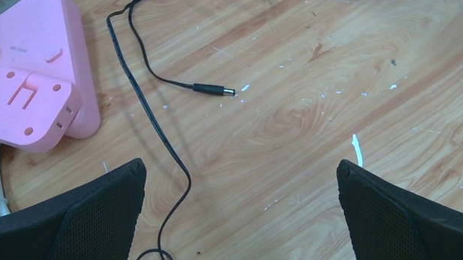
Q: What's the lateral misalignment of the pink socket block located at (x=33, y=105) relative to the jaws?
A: left by 14.5cm
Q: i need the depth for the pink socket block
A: 22.2cm
